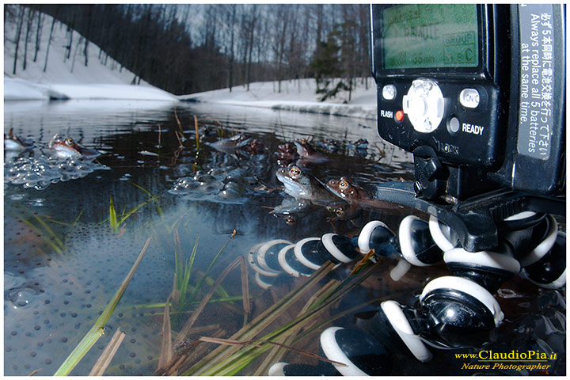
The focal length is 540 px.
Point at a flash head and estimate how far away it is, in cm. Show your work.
Location: (473, 95)
Edges: (391, 5), (560, 191)
Apparent size = √((560 - 391)² + (191 - 5)²) = 251 px
Physical size ≈ 11.1 cm
Depth = focal length · physical size / apparent size = 540 · 11.1 / 251 = 23.9 cm
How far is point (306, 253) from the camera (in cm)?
29.0
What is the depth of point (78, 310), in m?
0.239
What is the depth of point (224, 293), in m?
0.257
